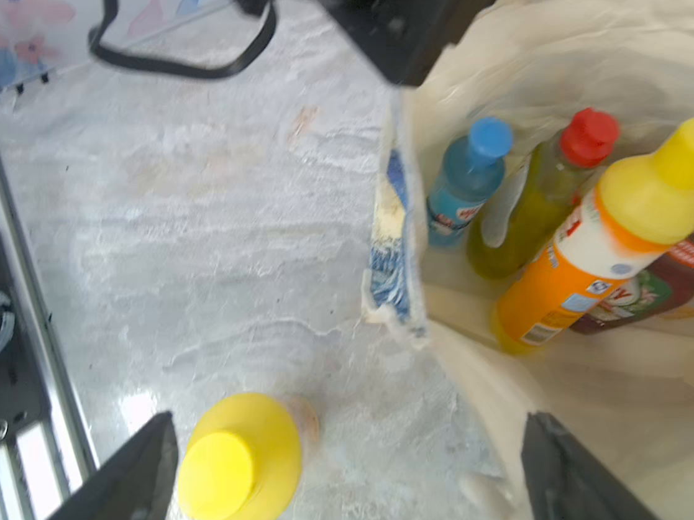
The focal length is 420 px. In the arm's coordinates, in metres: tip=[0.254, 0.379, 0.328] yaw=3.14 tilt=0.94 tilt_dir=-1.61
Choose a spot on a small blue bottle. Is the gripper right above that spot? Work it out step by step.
Small blue bottle: pixel (474, 171)
Going straight down, the gripper lands at: (343, 429)
Error right in the picture ~ 0.094 m
Error up in the picture ~ 0.165 m
Picture right, in the arm's axes = (cos(yaw), sin(yaw)) = (cos(3.14), sin(3.14)) = (-1.000, 0.002)
Picture up, in the arm's axes = (-sin(yaw), cos(yaw)) = (-0.002, -1.000)
Move = error right * picture right + error up * picture up = 0.094 * (-1.000, 0.002) + 0.165 * (-0.002, -1.000) = (-0.094, -0.165) m
Goal = tip + move = (0.254, 0.379) + (-0.094, -0.165) = (0.160, 0.214) m
Distance to move = sqrt((-0.094)**2 + (-0.165)**2) = 0.190 m
Lined up (within 0.02 m)? 0.190 >= 0.02, so no
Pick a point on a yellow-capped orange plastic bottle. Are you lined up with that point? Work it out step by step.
Yellow-capped orange plastic bottle: pixel (636, 215)
Going straight down, the gripper lands at: (343, 429)
Error right in the picture ~ 0.164 m
Error up in the picture ~ 0.104 m
Picture right, in the arm's axes = (cos(yaw), sin(yaw)) = (cos(3.14), sin(3.14)) = (-1.000, 0.002)
Picture up, in the arm's axes = (-sin(yaw), cos(yaw)) = (-0.002, -1.000)
Move = error right * picture right + error up * picture up = 0.164 * (-1.000, 0.002) + 0.104 * (-0.002, -1.000) = (-0.164, -0.104) m
Goal = tip + move = (0.254, 0.379) + (-0.164, -0.104) = (0.090, 0.275) m
Distance to move = sqrt((-0.164)**2 + (-0.104)**2) = 0.194 m
Lined up (within 0.02 m)? 0.194 >= 0.02, so no
